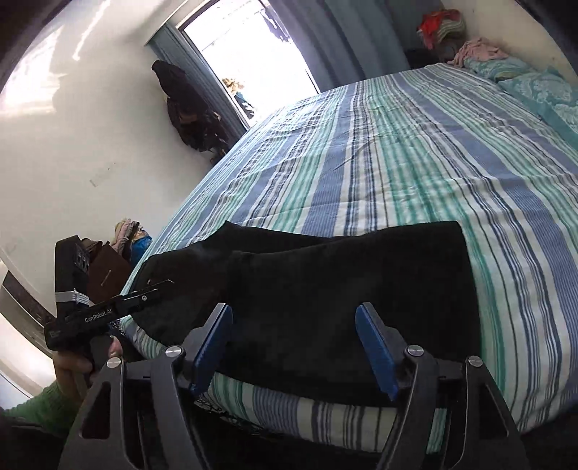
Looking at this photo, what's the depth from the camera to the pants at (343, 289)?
about 218 mm

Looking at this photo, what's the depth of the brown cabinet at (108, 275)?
about 1082 mm

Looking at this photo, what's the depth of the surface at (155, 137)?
about 1862 mm

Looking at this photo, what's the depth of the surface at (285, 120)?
about 1081 mm

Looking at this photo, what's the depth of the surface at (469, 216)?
about 212 mm

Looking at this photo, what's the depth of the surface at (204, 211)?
about 654 mm

